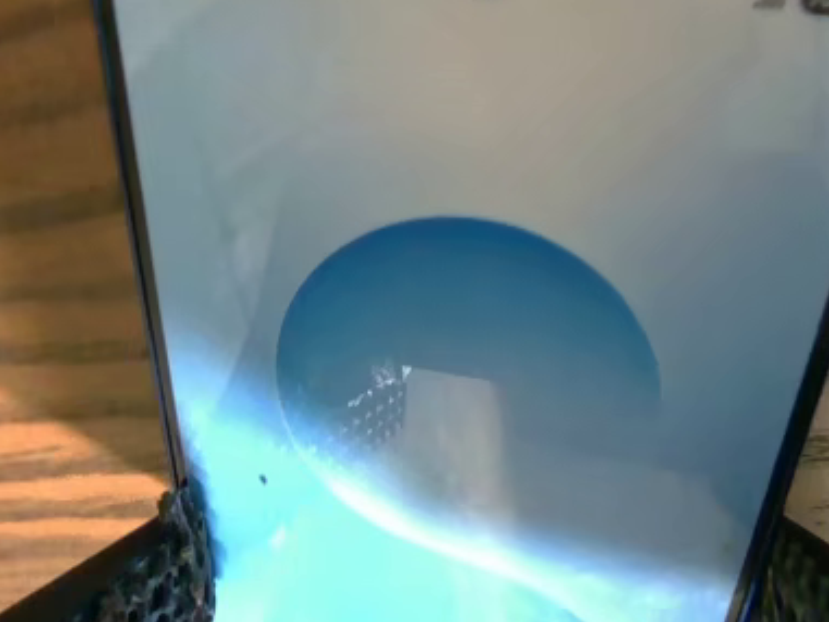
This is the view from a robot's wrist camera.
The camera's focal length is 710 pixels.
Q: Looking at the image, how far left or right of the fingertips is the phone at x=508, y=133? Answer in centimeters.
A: 0.4 cm to the right
